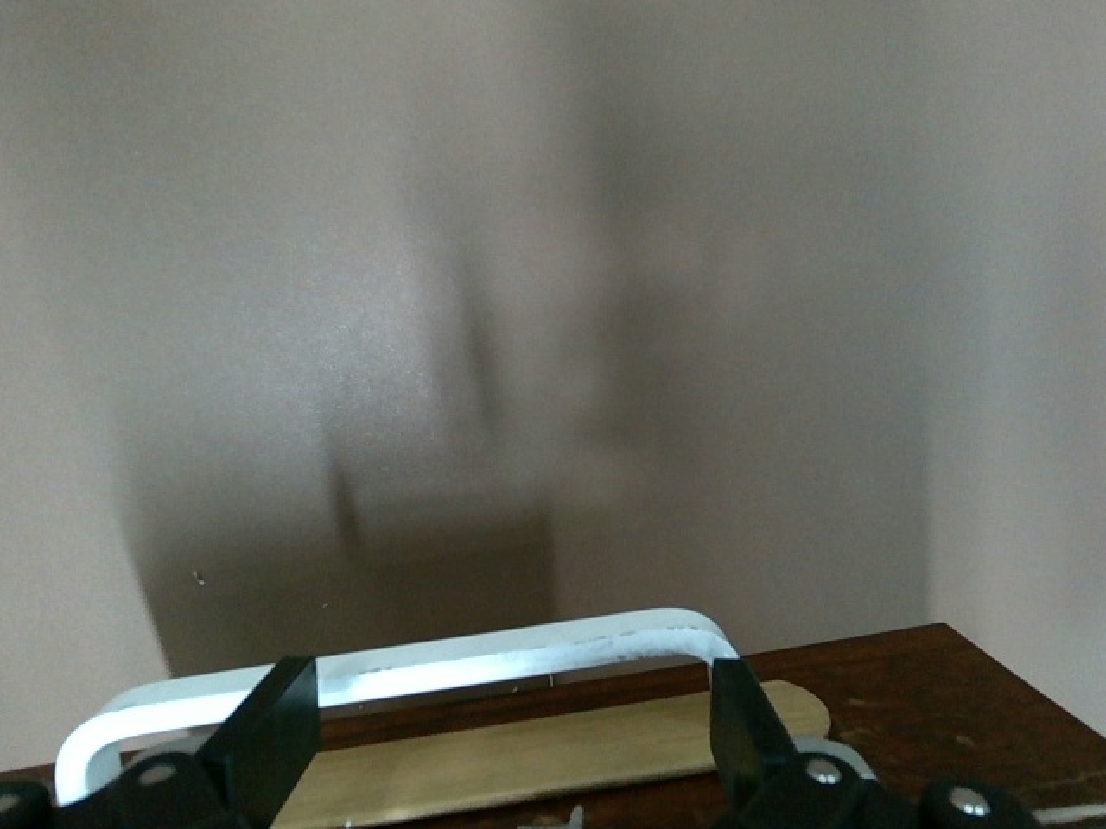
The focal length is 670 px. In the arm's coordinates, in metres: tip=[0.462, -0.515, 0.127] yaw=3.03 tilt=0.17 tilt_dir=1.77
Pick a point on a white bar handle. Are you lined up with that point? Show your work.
White bar handle: at (519, 653)
Spot straight below the gripper: (516, 674)
Gap right in the image ≈ 0.001 m
Gap up in the image ≈ 0.005 m
Image right, in the arm's axes = (cos(yaw), sin(yaw)) = (cos(3.03), sin(3.03)) = (-0.994, 0.111)
Image up, in the arm's axes = (-sin(yaw), cos(yaw)) = (-0.111, -0.994)
Move = gap right · image right + gap up · image up = 0.001 · (-0.994, 0.111) + 0.005 · (-0.111, -0.994) = (-0.002, -0.005) m
Goal = tip + move = (0.462, -0.515) + (-0.002, -0.005) = (0.460, -0.520) m
Length of the move = √((-0.002)² + (-0.005)²) = 0.005 m
Lined up (within 0.02 m)? 0.005 < 0.02, so yes
